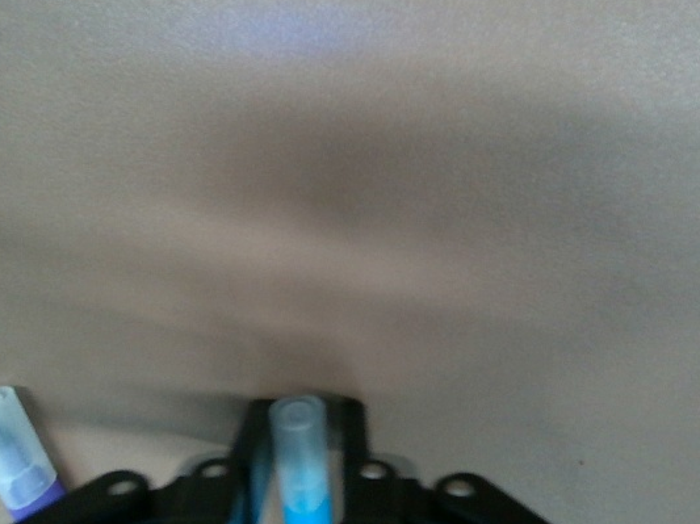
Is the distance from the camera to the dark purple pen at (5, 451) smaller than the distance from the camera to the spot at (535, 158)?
no
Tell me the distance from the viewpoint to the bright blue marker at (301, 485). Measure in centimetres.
14.4 centimetres
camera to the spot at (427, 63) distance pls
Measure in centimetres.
11.7 centimetres
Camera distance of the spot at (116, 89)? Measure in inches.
4.6 inches
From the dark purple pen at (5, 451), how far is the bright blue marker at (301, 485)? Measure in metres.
0.090 metres
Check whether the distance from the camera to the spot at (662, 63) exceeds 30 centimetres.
no
